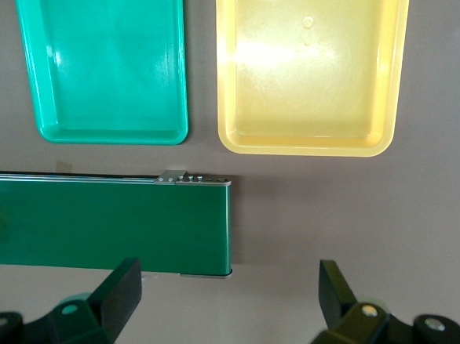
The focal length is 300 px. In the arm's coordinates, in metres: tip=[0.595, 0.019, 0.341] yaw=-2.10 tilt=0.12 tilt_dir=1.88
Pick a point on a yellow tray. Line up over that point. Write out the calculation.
Yellow tray: at (311, 38)
Going straight down, the gripper lands at: (260, 154)
Gap right in the picture ≈ 0.076 m
Gap up in the picture ≈ 0.174 m
Picture right, in the arm's axes = (cos(yaw), sin(yaw)) = (cos(-2.10), sin(-2.10)) = (-0.505, -0.863)
Picture up, in the arm's axes = (-sin(yaw), cos(yaw)) = (0.863, -0.505)
Move = gap right × picture right + gap up × picture up = 0.076 × (-0.505, -0.863) + 0.174 × (0.863, -0.505) = (0.112, -0.153) m
Goal = tip + move = (0.595, 0.019) + (0.112, -0.153) = (0.707, -0.134) m
Length of the move = √(0.112² + (-0.153)²) = 0.190 m
Lined up already (within 0.02 m)? 0.190 ≥ 0.02, so no
